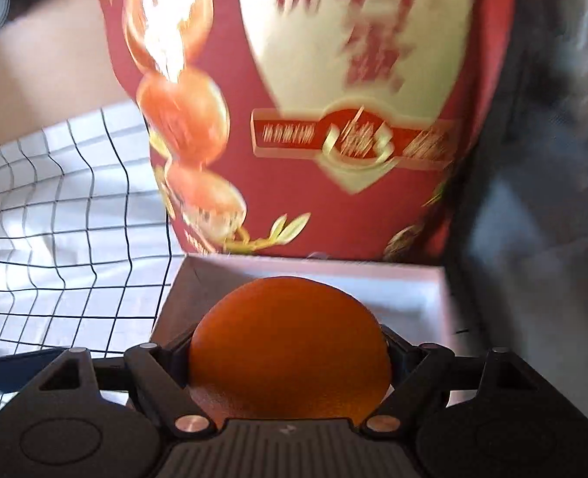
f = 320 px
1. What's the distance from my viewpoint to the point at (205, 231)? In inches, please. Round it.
Roughly 10 inches.
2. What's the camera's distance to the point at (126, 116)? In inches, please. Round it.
Roughly 11 inches.
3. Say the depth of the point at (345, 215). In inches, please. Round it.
Roughly 8 inches.
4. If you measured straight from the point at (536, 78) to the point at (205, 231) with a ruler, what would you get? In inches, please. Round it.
Roughly 12 inches.
